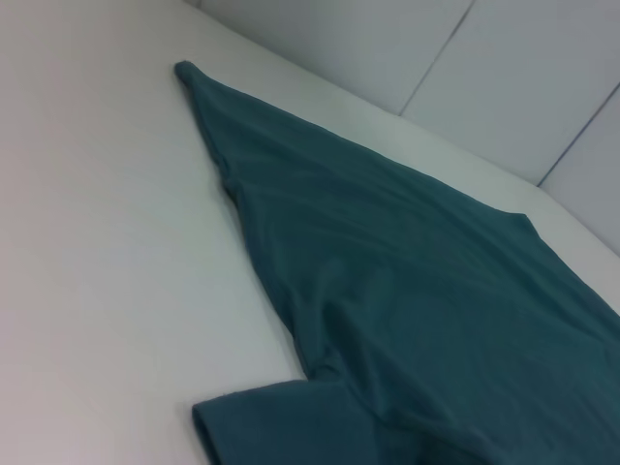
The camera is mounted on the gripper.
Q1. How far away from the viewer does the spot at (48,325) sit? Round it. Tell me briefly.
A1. 23 centimetres or so.

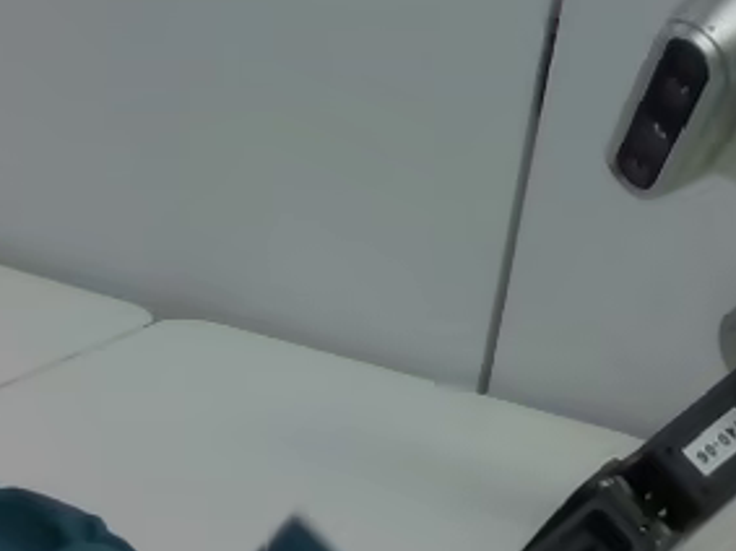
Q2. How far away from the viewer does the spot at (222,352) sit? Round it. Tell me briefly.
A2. 86 centimetres or so.

